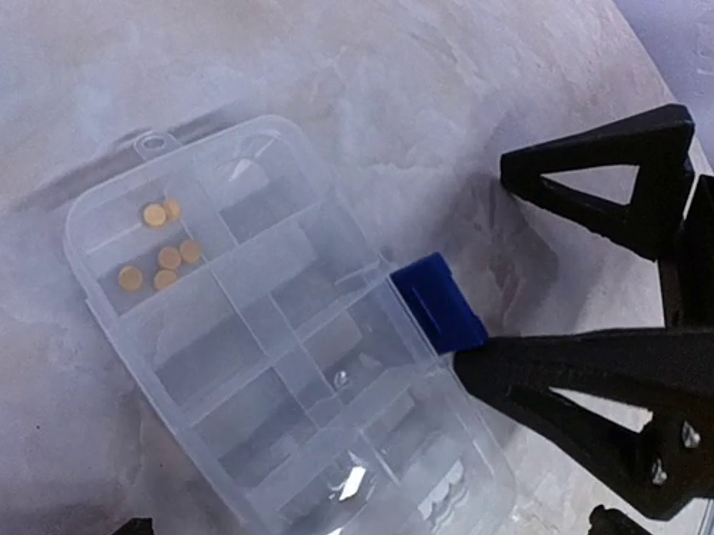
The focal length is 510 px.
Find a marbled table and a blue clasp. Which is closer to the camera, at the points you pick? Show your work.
Marbled table: at (338, 40), depth ≈ 16.9 cm
Blue clasp: at (438, 302), depth ≈ 14.2 cm
Comparison: 14.2 < 16.9
Closer to the camera: blue clasp
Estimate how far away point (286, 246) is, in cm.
13.8
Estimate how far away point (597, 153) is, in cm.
17.4
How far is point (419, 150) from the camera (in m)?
0.18
